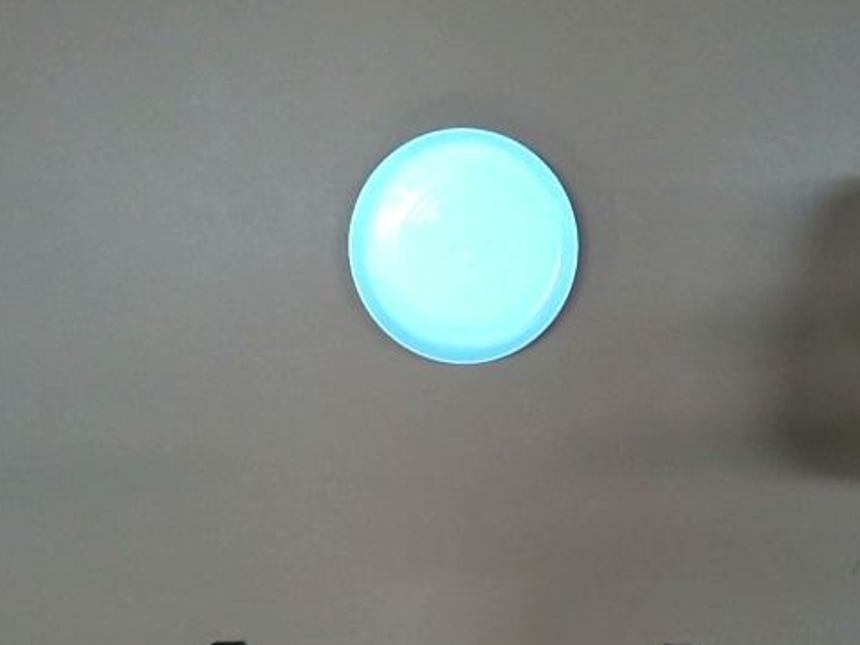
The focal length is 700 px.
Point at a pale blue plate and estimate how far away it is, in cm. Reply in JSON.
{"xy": [462, 233], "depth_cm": 57.1}
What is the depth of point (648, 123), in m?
0.553
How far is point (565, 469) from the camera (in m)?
0.622
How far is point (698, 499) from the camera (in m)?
0.626
